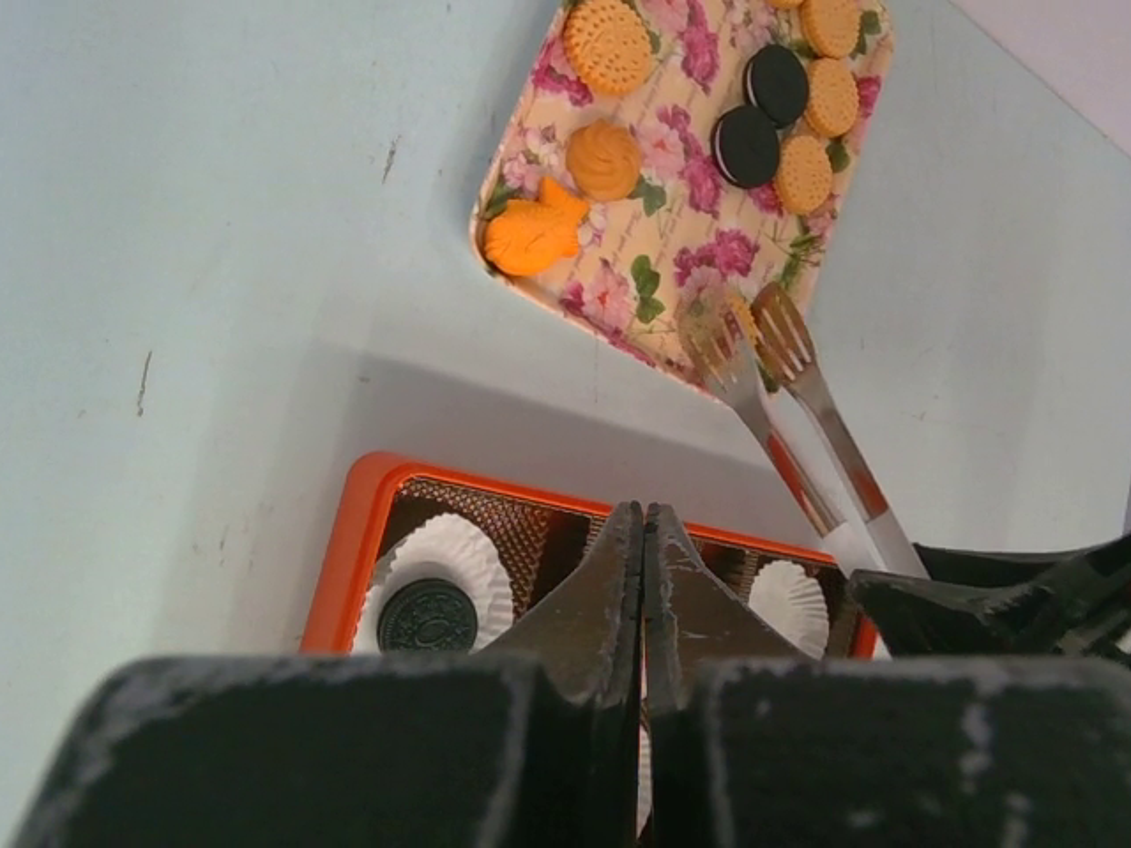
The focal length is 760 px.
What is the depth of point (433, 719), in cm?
3.2
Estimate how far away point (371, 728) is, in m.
0.032
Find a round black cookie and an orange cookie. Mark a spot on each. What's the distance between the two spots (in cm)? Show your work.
Round black cookie: at (744, 136), depth ~ 44.0 cm
Orange cookie: at (608, 52), depth ~ 38.7 cm
Difference across the image ~ 8.0 cm
Depth difference = 44.0 - 38.7 = 5.3 cm
Distance = sqrt(difference across the image**2 + depth difference**2) = sqrt(8.0**2 + 5.3**2) = 9.6 cm
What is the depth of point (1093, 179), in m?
0.695
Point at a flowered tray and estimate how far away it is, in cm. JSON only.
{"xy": [697, 237], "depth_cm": 43.8}
